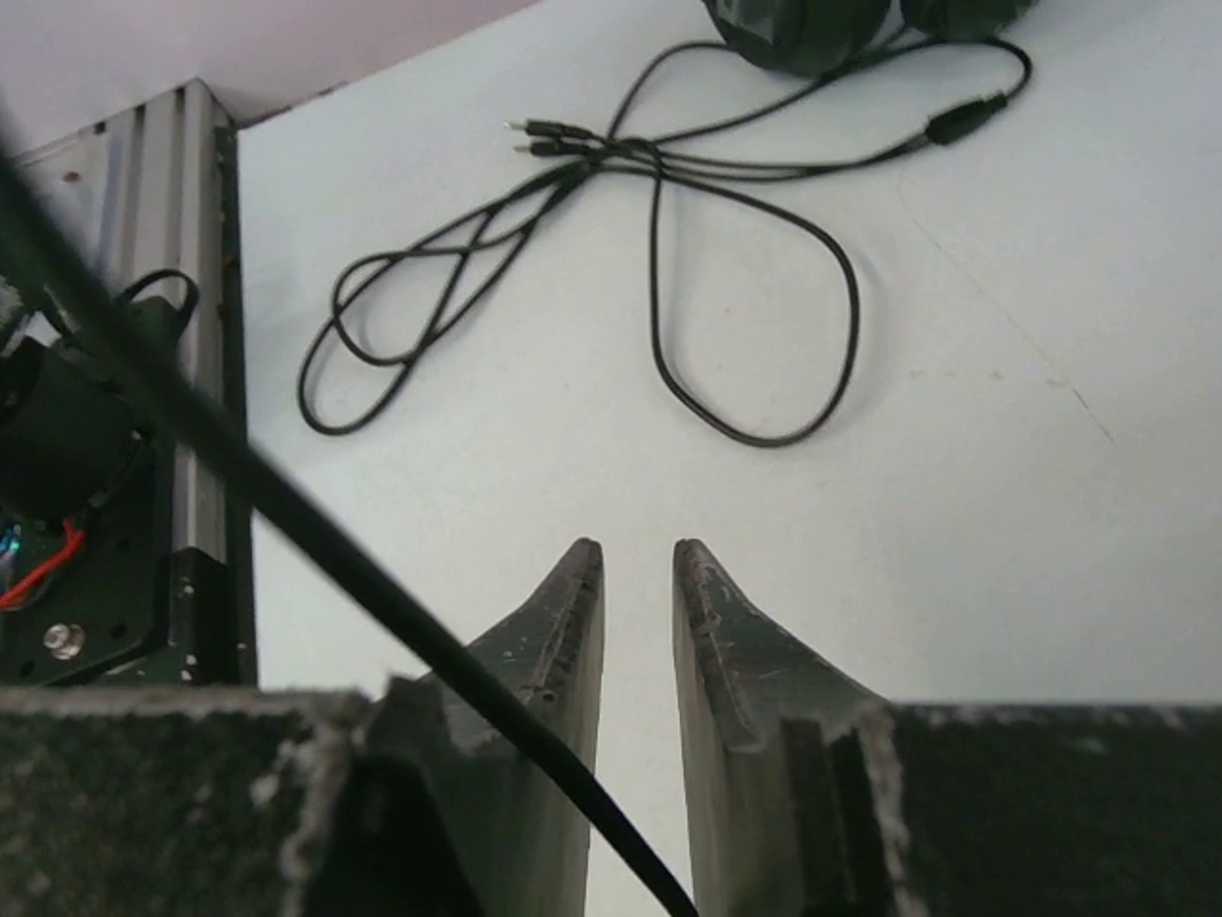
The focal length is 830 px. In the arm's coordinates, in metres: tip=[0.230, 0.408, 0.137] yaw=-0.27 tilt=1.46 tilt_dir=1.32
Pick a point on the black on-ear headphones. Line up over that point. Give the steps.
Black on-ear headphones: at (797, 37)
Going straight down, the gripper lands at: (739, 735)
Offset right in the picture ≈ 0.053 m
Offset up in the picture ≈ 0.272 m
Picture right, in the arm's axes = (cos(yaw), sin(yaw)) = (cos(-0.27), sin(-0.27)) = (0.964, -0.267)
Picture up, in the arm's axes = (-sin(yaw), cos(yaw)) = (0.267, 0.964)
Move = offset right * picture right + offset up * picture up = 0.053 * (0.964, -0.267) + 0.272 * (0.267, 0.964) = (0.124, 0.248) m
Target = tip + move = (0.230, 0.408) + (0.124, 0.248) = (0.354, 0.656) m
Distance to move = sqrt(0.124^2 + 0.248^2) = 0.277 m
Lined up to begin with (within 0.02 m)? 0.277 >= 0.02, so no
